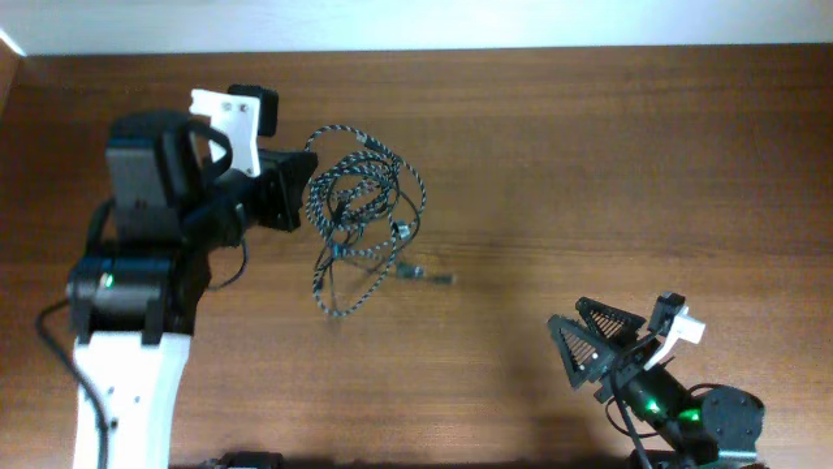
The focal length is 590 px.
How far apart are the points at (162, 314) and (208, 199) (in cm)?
12.9
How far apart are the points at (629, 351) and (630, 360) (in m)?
0.010
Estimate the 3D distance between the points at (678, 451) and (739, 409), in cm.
10.3
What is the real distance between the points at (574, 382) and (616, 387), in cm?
4.3
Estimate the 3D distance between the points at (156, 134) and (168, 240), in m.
0.081
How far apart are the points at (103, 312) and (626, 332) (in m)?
0.568
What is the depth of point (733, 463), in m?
0.546
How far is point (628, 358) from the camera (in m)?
0.627
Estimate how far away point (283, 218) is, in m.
0.551
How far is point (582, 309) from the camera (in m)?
0.743
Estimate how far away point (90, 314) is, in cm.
40.8
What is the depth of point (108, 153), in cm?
42.1
